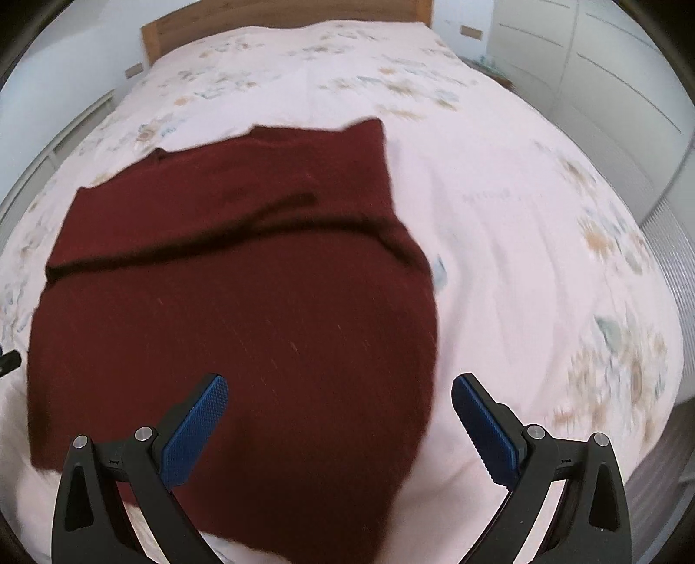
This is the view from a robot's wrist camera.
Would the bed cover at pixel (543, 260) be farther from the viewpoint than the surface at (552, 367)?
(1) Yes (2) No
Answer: 1
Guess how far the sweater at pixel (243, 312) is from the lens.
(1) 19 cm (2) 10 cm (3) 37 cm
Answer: 1
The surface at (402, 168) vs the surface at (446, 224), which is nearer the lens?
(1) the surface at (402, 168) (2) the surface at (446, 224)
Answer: 2
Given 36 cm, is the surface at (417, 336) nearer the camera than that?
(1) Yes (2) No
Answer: 1
